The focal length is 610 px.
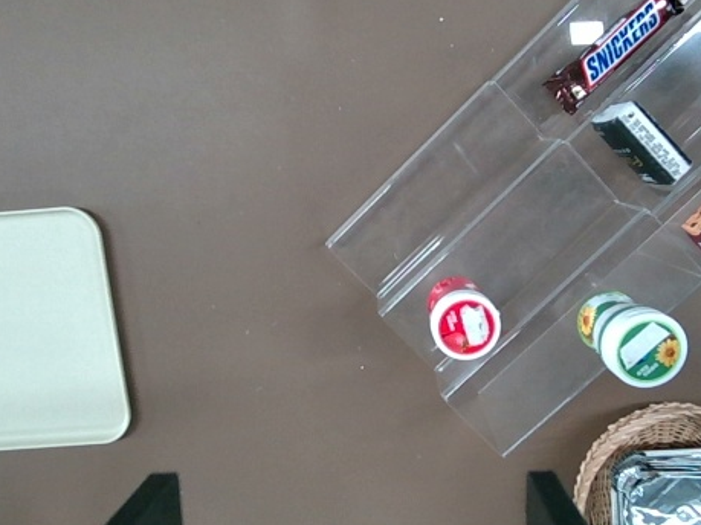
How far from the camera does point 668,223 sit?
0.52 metres

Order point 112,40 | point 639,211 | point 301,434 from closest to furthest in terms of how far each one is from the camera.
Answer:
1. point 639,211
2. point 112,40
3. point 301,434

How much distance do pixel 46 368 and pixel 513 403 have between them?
1.619ft

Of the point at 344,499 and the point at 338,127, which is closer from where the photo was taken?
the point at 338,127

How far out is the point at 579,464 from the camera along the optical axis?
0.64 metres

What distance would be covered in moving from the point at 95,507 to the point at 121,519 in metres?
0.67

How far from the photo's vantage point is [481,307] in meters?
0.42

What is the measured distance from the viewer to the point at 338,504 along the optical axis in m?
0.67

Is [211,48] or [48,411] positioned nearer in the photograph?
[211,48]

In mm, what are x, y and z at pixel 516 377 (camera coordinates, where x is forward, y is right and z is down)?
(591, 165, 115)

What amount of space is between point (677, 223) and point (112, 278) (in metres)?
0.55

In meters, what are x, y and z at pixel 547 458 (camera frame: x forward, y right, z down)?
(0.643, 0.214, 0.213)

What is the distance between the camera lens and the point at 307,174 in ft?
2.02

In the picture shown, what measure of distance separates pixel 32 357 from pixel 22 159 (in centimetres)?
20.8

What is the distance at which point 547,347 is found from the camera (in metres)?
0.58

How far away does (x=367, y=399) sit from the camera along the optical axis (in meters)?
0.65

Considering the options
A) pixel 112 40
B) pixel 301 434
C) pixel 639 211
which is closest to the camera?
pixel 639 211

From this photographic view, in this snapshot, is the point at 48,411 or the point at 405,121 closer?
the point at 405,121

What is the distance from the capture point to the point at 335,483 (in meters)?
0.67

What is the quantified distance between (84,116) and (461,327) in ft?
1.44

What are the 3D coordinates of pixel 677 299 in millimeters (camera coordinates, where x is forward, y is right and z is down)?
(543, 303, 35)

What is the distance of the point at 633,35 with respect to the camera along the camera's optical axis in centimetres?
47.3

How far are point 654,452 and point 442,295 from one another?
0.34 m
